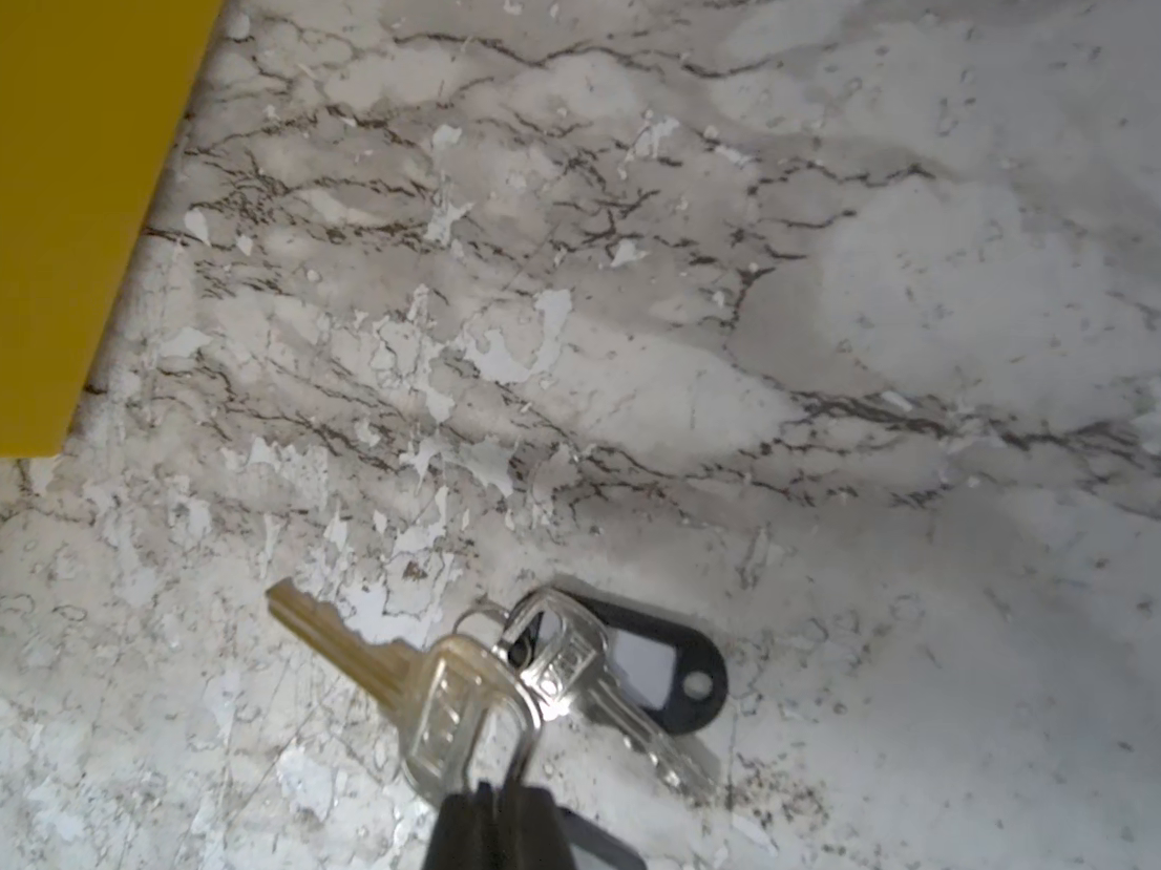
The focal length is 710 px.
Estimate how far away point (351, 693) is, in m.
0.166
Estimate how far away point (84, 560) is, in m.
0.179
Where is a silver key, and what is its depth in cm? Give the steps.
Location: (567, 674)
Edges: (518, 604), (668, 784)
Size in the image = √((668 − 518)² + (784 − 604)²) = 234 px
True size ≈ 4.9 cm
Distance from the camera = focal length × true size / size in the image = 710 × 4.9 / 234 = 14.9 cm
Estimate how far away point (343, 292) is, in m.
0.170
